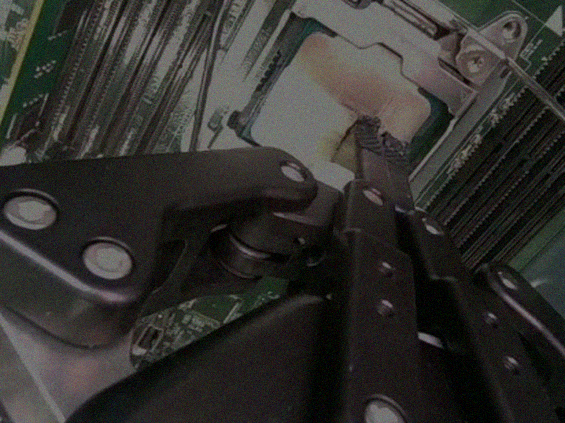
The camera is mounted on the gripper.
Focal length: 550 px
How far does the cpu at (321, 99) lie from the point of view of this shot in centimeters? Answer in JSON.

{"result_cm": 15.7}

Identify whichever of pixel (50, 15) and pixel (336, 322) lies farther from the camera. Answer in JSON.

{"result": "pixel (50, 15)"}

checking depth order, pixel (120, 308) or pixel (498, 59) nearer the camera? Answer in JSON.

{"result": "pixel (120, 308)"}

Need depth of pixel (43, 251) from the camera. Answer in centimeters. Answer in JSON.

{"result_cm": 6.8}

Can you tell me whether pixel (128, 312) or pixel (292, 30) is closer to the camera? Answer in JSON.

{"result": "pixel (128, 312)"}

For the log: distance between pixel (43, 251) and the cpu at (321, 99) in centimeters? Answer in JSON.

{"result_cm": 10.4}

